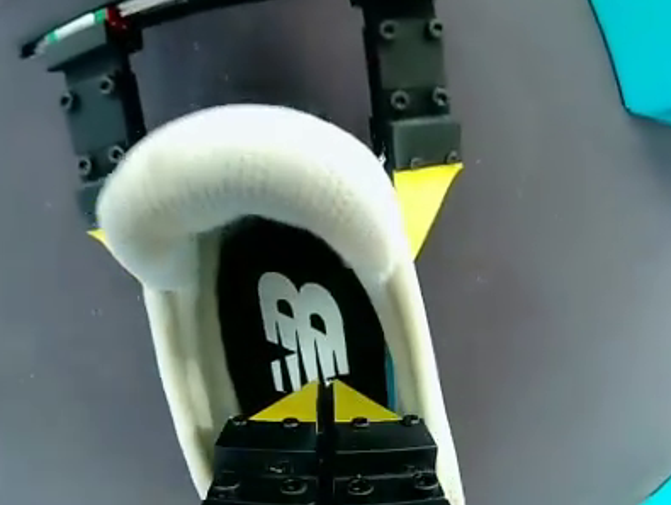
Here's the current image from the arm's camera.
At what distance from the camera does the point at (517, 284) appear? About 17.1 cm.
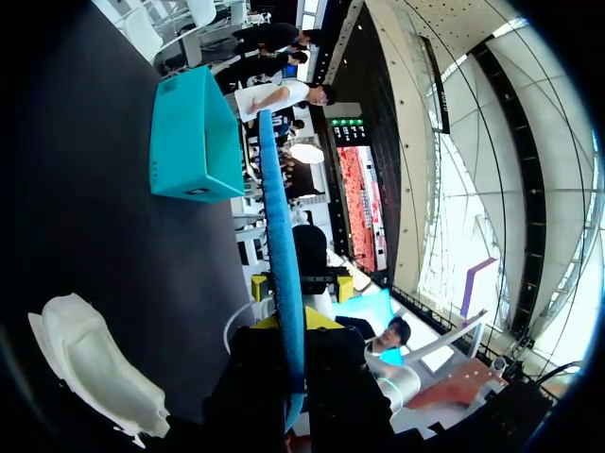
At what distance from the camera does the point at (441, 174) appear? About 449.6 cm.
